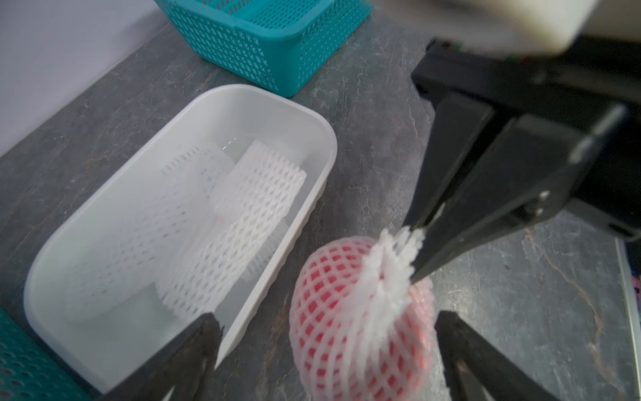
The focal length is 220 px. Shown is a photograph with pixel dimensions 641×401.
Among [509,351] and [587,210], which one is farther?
[509,351]

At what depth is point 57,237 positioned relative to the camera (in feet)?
0.592

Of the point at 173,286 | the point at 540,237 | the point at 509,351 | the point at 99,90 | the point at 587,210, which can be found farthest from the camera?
the point at 99,90

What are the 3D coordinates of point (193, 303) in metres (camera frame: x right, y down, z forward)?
(-0.100, 0.076, 0.174)

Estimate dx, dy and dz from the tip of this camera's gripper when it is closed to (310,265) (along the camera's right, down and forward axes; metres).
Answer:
(-0.007, -0.015, 0.029)

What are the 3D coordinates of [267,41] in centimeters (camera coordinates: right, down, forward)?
(-5.9, -15.7, 24.2)

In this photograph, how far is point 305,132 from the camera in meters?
0.250

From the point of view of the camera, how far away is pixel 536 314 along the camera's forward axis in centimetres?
21.0

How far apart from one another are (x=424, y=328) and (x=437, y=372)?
13.3 cm

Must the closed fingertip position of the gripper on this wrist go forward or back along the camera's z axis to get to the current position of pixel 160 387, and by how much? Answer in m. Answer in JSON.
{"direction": "back", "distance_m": 0.032}

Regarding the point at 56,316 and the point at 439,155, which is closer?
the point at 439,155

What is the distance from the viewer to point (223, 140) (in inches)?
10.87

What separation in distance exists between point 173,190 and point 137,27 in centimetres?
37.3

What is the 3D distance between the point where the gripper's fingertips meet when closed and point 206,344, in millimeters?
46

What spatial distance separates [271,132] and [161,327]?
0.709 feet

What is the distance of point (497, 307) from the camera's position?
212 mm

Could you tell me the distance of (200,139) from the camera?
25.3 centimetres

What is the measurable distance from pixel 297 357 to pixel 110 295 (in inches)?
8.02

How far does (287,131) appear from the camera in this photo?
26.5cm

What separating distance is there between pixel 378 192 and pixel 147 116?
0.332 m

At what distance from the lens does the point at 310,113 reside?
0.752 ft

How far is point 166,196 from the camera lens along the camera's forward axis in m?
0.224

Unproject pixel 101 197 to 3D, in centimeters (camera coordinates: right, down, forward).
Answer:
(-19.1, 0.0, 19.4)

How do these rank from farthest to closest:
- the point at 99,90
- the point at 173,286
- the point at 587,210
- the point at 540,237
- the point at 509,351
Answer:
1. the point at 99,90
2. the point at 540,237
3. the point at 509,351
4. the point at 173,286
5. the point at 587,210

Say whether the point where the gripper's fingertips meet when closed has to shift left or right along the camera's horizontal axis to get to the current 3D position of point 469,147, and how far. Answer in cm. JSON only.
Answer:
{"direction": "right", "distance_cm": 5.6}

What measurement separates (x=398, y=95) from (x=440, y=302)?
268mm

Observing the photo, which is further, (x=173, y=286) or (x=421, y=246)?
(x=173, y=286)
